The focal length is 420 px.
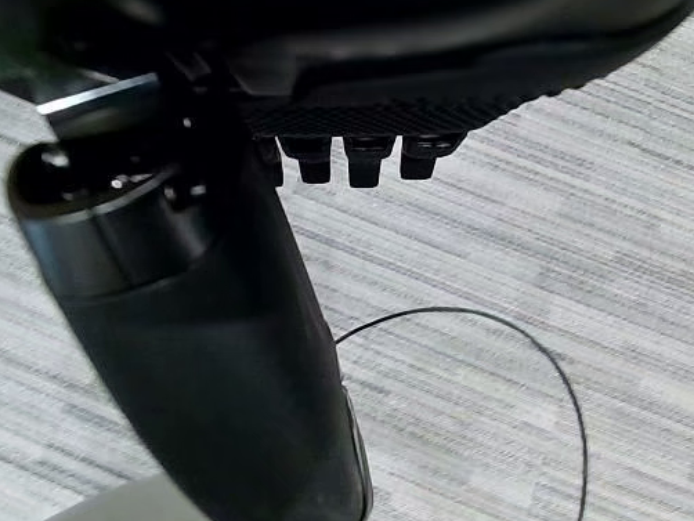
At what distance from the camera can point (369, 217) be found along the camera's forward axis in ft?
2.116

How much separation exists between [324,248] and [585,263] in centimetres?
39.4

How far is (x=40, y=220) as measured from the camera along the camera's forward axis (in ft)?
0.123

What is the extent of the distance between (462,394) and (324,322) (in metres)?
0.588

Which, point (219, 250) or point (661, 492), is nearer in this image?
point (219, 250)

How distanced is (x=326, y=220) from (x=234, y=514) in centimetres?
58.6

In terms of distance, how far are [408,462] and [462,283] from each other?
0.875 feet

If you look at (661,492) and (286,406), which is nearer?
(286,406)

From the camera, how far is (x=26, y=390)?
587 millimetres

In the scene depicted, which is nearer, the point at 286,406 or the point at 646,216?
the point at 286,406

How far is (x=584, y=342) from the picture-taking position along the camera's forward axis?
2.028ft

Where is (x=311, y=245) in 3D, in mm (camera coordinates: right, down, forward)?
(-55, -23, 637)

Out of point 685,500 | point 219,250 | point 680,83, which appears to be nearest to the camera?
point 219,250

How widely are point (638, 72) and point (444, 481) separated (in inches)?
28.05

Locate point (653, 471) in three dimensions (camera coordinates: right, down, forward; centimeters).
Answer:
(43.2, 29.9, 59.4)

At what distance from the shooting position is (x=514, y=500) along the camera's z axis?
583 mm

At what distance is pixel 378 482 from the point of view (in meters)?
0.580

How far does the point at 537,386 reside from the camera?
1.992 ft

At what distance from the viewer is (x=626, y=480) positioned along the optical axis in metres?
0.591

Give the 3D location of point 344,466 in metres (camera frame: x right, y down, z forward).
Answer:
(0.000, 0.039, 0.078)

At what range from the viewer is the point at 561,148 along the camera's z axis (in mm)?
667

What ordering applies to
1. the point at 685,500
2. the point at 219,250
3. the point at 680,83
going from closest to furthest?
the point at 219,250
the point at 685,500
the point at 680,83

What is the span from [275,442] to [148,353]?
26 mm
